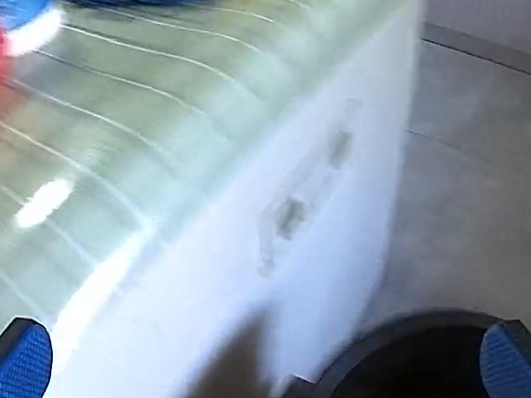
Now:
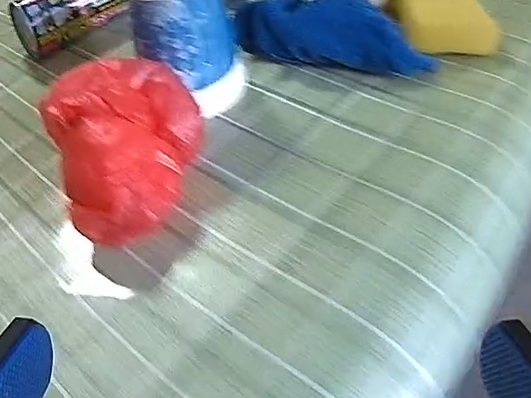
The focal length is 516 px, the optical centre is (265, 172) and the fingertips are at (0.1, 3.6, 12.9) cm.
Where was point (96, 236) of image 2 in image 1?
out of view
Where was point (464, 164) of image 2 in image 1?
[211, 59]
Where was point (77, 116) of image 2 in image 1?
out of view
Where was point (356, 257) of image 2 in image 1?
[98, 130]
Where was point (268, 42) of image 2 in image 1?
out of view
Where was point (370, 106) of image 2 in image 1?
[153, 28]
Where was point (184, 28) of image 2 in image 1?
out of view
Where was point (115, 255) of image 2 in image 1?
out of view
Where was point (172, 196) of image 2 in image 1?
out of view
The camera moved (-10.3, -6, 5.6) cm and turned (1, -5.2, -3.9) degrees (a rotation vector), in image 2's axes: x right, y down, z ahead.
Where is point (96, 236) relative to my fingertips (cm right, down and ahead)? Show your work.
In image 1: out of view, so can't triangulate
Depth by eye ~ 22.5 cm
Right of the camera ~ -7.7 cm
Down from the camera ~ 2.9 cm
Offset = (right, down, depth) - fingertips = (-7.7, 2.9, 22.5) - (0.1, 3.6, 12.9) = (-7.8, -0.7, 9.6) cm
Between the fingers? no
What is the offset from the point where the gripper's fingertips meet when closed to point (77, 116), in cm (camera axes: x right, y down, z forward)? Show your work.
In image 1: out of view, so can't triangulate
Depth by eye ~ 23.5 cm
Right of the camera ~ -9.0 cm
Down from the camera ~ -2.7 cm
Offset = (right, down, depth) - fingertips = (-9.0, -2.7, 23.5) - (0.1, 3.6, 12.9) = (-9.1, -6.3, 10.6) cm
Between the fingers? no
